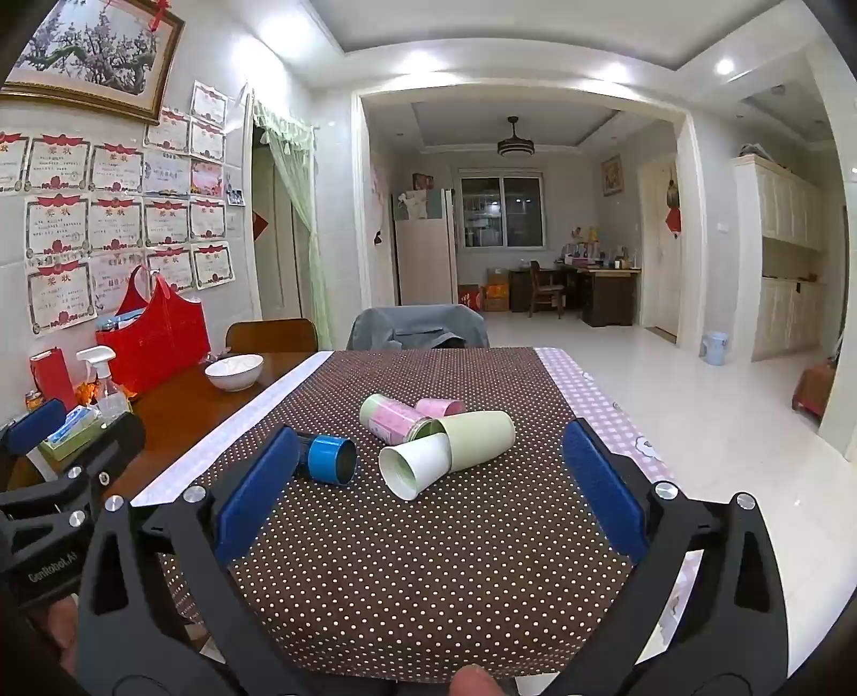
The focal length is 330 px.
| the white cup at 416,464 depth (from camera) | 36.3 centimetres |
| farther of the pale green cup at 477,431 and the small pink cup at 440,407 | the small pink cup |
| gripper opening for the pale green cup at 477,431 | 7.2 centimetres |
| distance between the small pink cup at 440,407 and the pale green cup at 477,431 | 9.6 centimetres |
